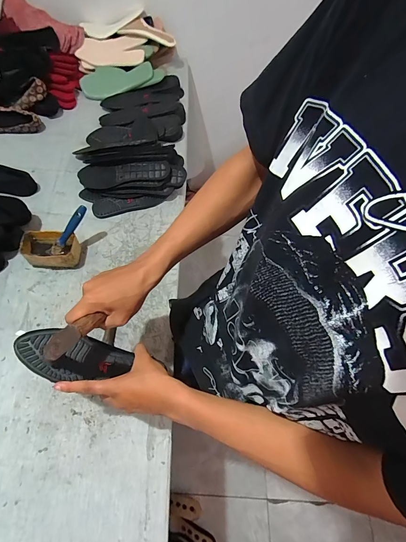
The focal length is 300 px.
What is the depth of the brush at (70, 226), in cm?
69.1
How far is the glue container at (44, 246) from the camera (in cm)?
71.3
